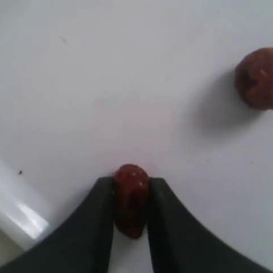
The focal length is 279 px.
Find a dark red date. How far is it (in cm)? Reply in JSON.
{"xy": [131, 198], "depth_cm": 10.7}
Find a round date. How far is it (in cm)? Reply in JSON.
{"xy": [267, 78], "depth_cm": 10.3}
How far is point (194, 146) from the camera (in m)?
0.125
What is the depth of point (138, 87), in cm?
12.4
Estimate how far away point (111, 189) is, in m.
0.108
